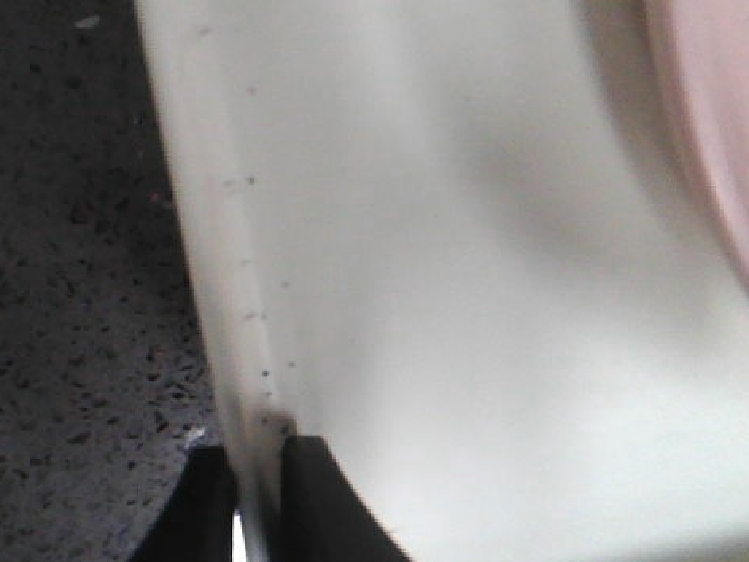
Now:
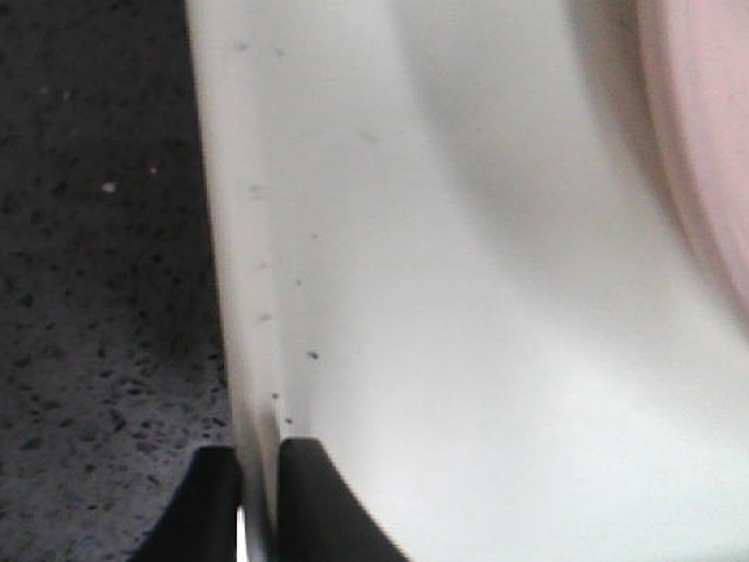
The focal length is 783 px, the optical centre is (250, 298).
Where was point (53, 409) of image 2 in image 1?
[102, 407]
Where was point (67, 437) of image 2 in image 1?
[113, 433]
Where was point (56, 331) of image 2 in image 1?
[110, 334]
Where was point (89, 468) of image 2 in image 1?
[131, 465]
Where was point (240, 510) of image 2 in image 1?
moved
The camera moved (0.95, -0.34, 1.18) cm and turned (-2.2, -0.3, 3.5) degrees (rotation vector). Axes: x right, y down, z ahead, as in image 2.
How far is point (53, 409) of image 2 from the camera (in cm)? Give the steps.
Match in image 1: (102, 407)
Lens distortion: small
Corrected for the turn = (102, 407) rotated by (2.2, 0.3, -3.5) degrees = (113, 385)
Disparity in x = 113 − 53 = 60 px
Pixels from centre = 113 − 250 = -137 px
Depth = (focal length × move right − pixels from centre × move ahead) ÷ disparity = (783 × 0.95 − (-137) × 1.18) ÷ 60 = (743.85 − (-161.66)) ÷ 60 = 905.51 ÷ 60 = 15.1 cm
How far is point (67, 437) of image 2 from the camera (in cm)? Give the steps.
Match in image 1: (113, 433)
Lens distortion: small
Corrected for the turn = (113, 433) rotated by (2.2, 0.3, -3.5) degrees = (126, 410)
Disparity in x = 126 − 67 = 59 px
Pixels from centre = 126 − 250 = -124 px
Depth = (focal length × move right − pixels from centre × move ahead) ÷ disparity = (783 × 0.95 − (-124) × 1.18) ÷ 59 = (743.85 − (-146.32)) ÷ 59 = 890.17 ÷ 59 = 15.1 cm
